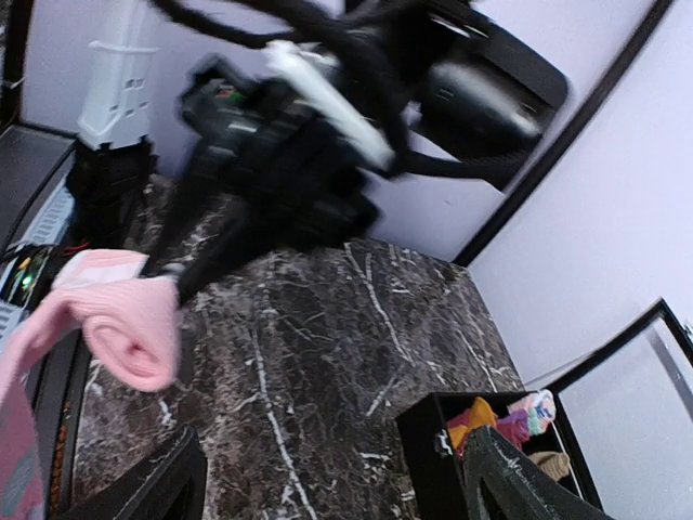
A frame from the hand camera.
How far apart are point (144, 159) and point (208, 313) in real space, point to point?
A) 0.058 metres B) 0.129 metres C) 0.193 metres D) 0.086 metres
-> C
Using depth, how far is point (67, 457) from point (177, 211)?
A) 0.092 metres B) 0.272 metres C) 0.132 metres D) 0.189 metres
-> B
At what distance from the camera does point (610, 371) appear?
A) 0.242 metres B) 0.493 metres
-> B
